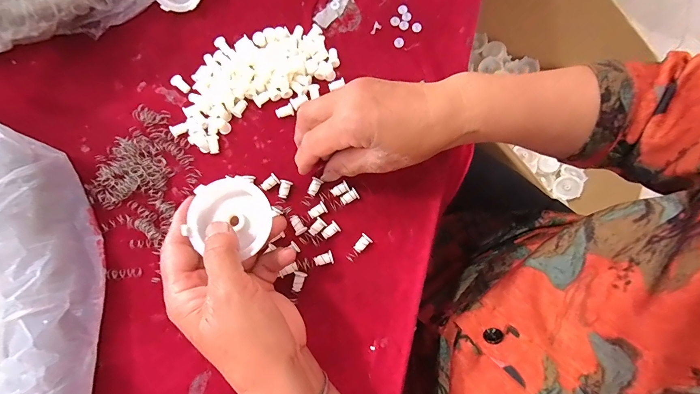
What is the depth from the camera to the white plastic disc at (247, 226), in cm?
23.2
